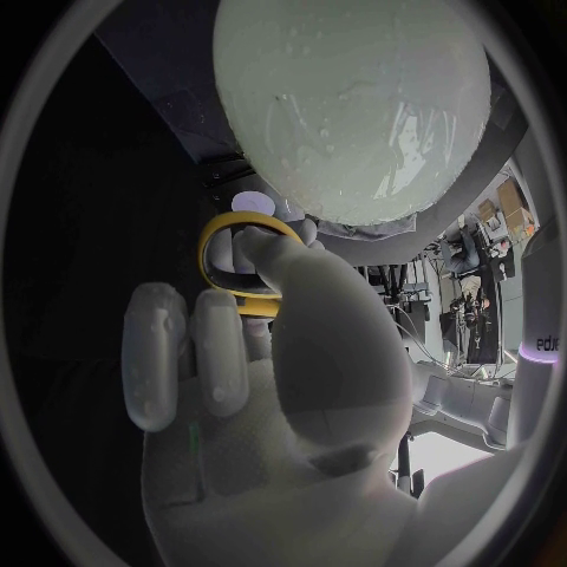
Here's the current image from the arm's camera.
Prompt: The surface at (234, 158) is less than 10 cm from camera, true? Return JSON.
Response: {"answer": false}

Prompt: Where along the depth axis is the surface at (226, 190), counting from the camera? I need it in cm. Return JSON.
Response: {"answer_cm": 24.9}

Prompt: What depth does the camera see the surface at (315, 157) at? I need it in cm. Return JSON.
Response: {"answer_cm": 5.3}

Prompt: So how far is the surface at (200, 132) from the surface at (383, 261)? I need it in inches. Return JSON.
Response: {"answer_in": 25.3}

